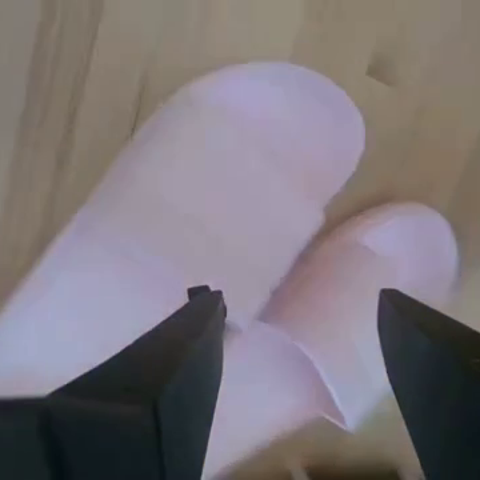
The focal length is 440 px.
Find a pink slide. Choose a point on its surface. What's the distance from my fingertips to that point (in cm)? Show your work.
Where the fingertips would meet: pixel (309, 311), depth ~ 10.9 cm
Pink slide: pixel (199, 215), depth ~ 23.6 cm
Forward = object depth - fingertip depth = 23.6 - 10.9 = 12.7 cm
Right of the fingertips ~ -4.8 cm
Down from the fingertips ~ -3.1 cm
Distance = sqrt(forward**2 + right**2 + down**2) = sqrt(12.7**2 + (-4.8)**2 + (-3.1)**2) = 13.9 cm
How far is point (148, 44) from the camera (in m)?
0.21
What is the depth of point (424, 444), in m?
0.09
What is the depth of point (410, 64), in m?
0.25
